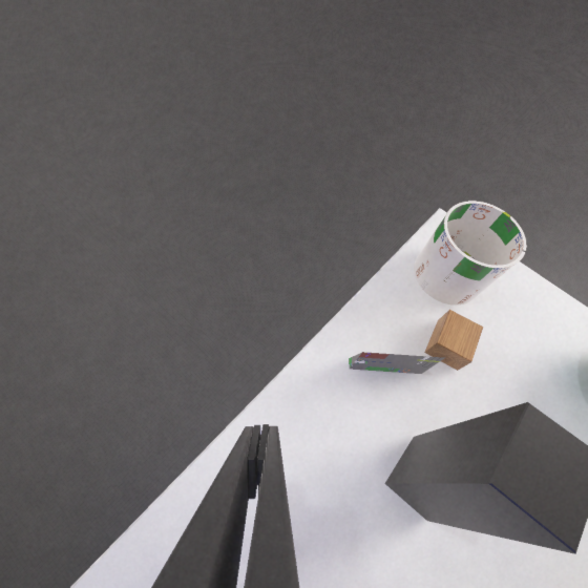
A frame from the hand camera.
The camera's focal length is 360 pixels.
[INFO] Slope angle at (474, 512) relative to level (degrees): 90°
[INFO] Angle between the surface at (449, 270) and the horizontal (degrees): 90°
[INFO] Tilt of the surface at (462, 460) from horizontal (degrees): 90°
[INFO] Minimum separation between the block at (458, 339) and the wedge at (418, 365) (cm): 1.3 cm
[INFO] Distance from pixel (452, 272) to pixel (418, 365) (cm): 10.1 cm
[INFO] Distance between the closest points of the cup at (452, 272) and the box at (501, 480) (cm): 15.2 cm
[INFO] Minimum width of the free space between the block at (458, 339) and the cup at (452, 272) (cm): 2.4 cm
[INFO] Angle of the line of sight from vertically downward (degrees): 28°
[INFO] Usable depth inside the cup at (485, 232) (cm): 7.1 cm
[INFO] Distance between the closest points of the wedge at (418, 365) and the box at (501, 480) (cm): 6.0 cm
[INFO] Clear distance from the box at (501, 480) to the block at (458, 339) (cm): 8.3 cm
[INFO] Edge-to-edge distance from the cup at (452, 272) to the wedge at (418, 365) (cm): 8.0 cm
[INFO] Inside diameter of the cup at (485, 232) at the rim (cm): 7.6 cm
